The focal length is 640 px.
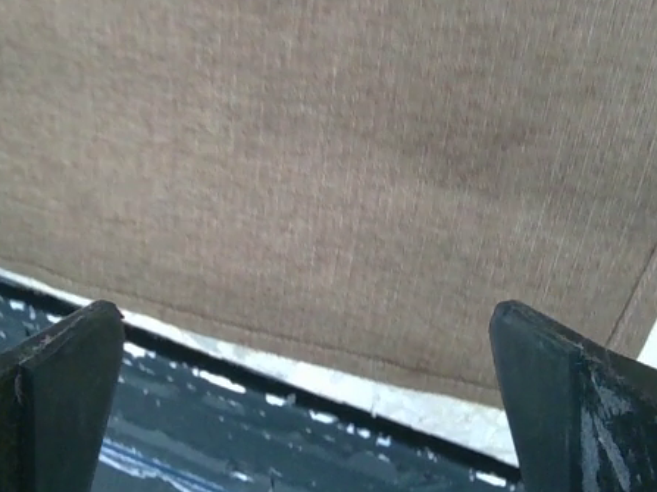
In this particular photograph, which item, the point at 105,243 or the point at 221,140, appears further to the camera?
the point at 105,243

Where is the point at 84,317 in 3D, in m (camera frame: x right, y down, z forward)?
(-0.050, 0.015, 0.128)

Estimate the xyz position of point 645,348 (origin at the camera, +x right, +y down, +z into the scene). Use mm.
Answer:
(102, 33, 206)

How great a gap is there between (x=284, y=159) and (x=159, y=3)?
0.066 m

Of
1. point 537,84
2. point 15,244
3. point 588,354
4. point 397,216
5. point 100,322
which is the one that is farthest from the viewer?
point 15,244

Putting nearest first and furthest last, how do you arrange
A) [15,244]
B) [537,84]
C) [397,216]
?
1. [537,84]
2. [397,216]
3. [15,244]

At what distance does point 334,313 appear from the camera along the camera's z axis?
0.777 feet

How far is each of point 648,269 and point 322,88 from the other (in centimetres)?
11.5

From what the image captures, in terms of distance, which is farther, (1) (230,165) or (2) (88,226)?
(2) (88,226)

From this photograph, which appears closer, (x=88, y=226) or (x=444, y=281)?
(x=444, y=281)

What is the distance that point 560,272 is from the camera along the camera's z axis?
0.205 m

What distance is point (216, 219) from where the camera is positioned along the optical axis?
0.236 m

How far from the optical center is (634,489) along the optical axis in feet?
0.282

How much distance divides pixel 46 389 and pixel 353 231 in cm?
13.1

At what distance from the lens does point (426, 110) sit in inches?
7.77

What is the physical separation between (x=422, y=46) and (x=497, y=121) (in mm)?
32

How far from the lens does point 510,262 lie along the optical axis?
20.9 cm

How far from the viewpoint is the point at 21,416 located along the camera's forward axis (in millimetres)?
97

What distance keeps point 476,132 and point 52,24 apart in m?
0.154

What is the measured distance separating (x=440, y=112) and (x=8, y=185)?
18.0 cm

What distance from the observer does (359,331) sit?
237 mm

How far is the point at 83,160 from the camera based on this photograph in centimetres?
24.4

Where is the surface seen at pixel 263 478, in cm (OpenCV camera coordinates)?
(-2.8, 10.1, 27.6)
